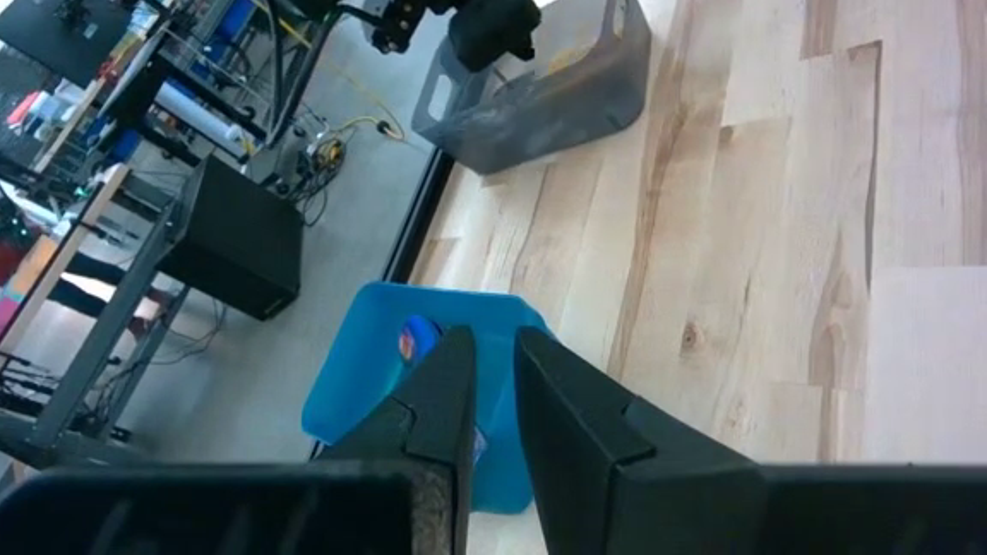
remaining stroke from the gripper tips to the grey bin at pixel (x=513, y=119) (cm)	38.3
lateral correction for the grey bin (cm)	4.7 right
